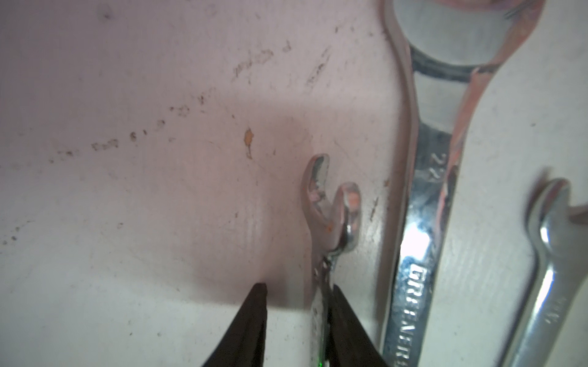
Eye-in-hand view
How far to go forward till I'm level with the chrome wrench at <454, 38>, in cm? Digits only. 1.6
Gripper needs to face the chrome wrench at <454, 38>. What's the shift across and up/down, in cm? 5.2 right and 9.6 up
